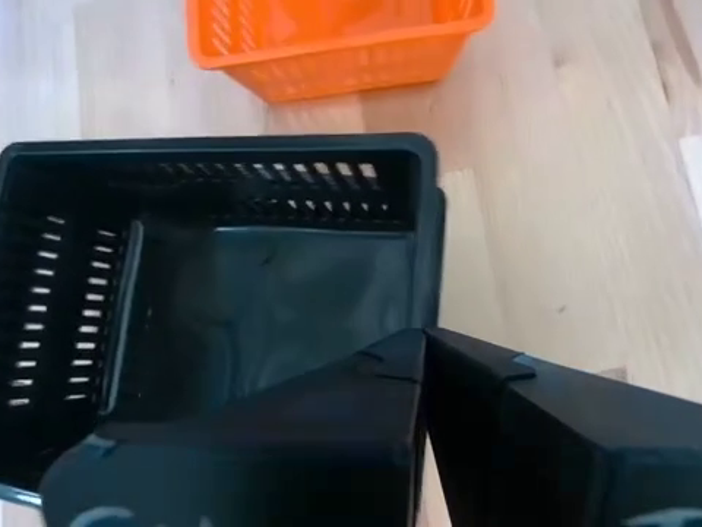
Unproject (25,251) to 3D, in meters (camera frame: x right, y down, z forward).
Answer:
(-0.137, -0.005, 0.206)

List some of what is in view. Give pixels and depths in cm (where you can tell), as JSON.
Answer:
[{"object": "orange mesh-walled plastic basket", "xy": [338, 43]}, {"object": "black perforated plastic basket", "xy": [199, 293], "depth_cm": 24.2}]

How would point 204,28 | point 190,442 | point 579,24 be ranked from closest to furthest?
1. point 190,442
2. point 204,28
3. point 579,24

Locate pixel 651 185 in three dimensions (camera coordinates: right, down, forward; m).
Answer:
(0.142, -0.037, 0.214)

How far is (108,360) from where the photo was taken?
0.24 metres

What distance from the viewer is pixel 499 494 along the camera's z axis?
0.189 feet

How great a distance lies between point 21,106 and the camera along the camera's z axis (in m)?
0.27

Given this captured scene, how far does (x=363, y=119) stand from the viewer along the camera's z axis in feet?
0.79

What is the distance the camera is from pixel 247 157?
0.17 m

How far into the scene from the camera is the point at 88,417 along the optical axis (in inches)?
9.11

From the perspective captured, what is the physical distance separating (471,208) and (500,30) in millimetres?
96

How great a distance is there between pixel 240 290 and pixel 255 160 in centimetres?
8.2

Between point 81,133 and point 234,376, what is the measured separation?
15.8 cm

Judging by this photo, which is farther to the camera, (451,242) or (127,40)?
(127,40)

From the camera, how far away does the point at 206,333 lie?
0.780 feet

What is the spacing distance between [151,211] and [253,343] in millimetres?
84

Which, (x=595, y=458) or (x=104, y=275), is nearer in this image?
(x=595, y=458)

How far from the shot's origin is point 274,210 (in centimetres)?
22.4
